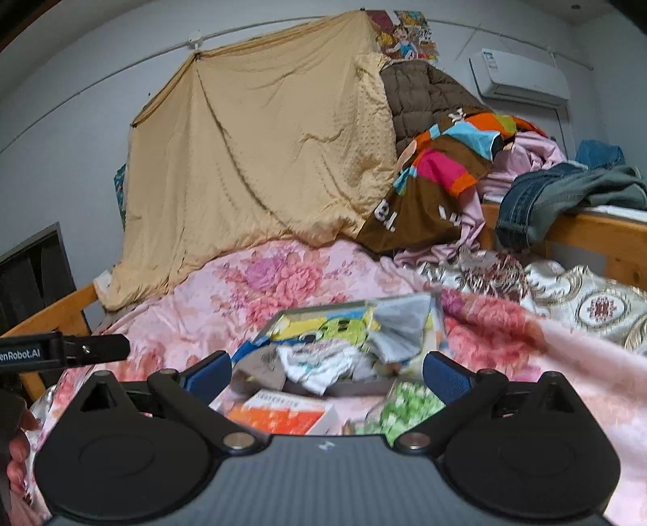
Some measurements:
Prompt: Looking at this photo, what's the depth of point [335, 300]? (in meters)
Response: 0.731

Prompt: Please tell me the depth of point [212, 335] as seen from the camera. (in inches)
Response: 24.1

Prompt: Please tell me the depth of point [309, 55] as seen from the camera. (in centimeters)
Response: 114.9

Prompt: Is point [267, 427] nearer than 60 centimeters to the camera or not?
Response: Yep.

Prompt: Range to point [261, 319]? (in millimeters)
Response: 761

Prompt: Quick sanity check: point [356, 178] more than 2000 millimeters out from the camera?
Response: Nope.

